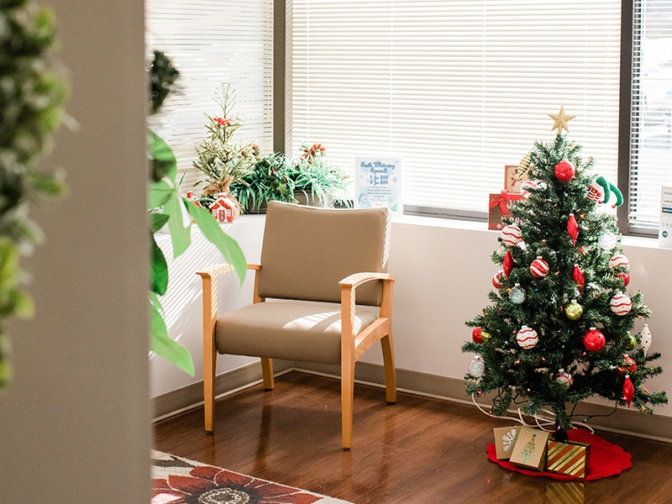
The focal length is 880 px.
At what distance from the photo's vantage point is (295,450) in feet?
12.5

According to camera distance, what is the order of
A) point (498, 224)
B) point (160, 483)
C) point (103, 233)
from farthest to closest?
point (498, 224) → point (160, 483) → point (103, 233)

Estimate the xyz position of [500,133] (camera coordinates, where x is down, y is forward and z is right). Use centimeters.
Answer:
(-61, 449, 84)

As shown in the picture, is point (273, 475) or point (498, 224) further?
point (498, 224)

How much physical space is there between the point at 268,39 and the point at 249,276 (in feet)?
4.68

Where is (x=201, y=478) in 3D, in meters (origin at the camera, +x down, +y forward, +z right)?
(0.91, 3.50, -0.54)

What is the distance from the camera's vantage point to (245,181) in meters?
4.82

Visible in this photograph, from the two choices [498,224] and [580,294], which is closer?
[580,294]

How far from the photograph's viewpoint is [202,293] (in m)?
4.14

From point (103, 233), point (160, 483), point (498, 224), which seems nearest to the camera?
point (103, 233)

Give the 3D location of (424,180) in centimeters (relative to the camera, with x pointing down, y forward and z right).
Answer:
(-39, 478, 48)

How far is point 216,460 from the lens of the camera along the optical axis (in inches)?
146

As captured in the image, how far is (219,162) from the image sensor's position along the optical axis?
15.4 feet

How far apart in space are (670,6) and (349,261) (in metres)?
1.86

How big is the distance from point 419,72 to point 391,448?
2042 mm

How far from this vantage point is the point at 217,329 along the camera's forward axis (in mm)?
4025

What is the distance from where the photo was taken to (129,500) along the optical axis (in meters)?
0.67

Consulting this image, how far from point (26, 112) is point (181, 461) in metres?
3.46

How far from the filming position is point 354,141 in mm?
5005

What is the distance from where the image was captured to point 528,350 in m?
3.62

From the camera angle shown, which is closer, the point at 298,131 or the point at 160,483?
the point at 160,483

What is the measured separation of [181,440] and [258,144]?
6.18 ft

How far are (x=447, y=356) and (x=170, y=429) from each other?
1.43m
